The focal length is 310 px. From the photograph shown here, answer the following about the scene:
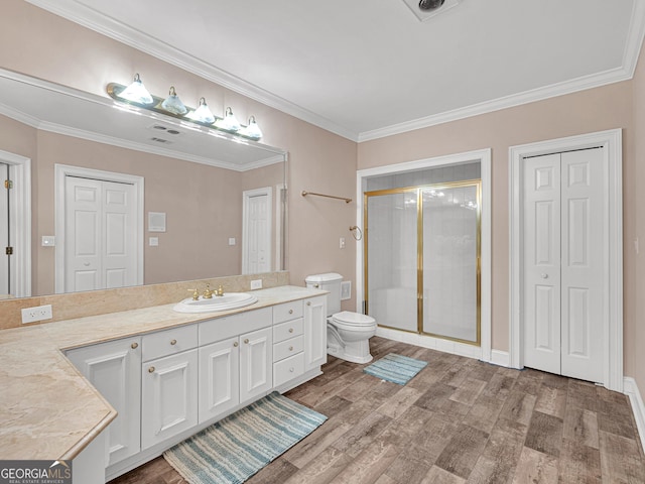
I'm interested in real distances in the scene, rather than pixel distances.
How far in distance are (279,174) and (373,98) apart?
1.18m

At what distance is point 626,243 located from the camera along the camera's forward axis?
2459 mm

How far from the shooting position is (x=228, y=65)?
2434mm

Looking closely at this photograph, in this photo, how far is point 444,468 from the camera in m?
1.73

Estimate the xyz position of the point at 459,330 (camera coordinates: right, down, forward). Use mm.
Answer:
(1537, 993, 3488)

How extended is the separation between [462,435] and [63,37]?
3440 millimetres

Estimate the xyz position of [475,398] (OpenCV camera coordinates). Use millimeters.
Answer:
(1212, 1243, 2459)

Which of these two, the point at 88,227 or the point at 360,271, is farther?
the point at 360,271

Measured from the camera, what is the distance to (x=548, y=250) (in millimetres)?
2869

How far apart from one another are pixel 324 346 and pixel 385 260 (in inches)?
66.2

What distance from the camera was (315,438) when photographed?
1.98 metres

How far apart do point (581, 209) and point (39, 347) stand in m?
3.83

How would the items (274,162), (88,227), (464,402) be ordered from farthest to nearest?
(274,162) > (464,402) > (88,227)

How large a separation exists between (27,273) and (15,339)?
1.34ft

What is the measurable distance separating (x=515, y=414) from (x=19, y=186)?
3.46 m

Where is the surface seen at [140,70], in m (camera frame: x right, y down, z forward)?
(-1.24, -1.17, 2.12)

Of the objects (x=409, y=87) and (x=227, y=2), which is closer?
(x=227, y=2)

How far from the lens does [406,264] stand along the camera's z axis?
13.1 feet

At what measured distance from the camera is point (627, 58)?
231 cm

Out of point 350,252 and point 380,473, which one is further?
point 350,252

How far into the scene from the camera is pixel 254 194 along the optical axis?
2.86m

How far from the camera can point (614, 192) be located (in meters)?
2.49

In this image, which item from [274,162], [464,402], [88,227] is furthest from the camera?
[274,162]
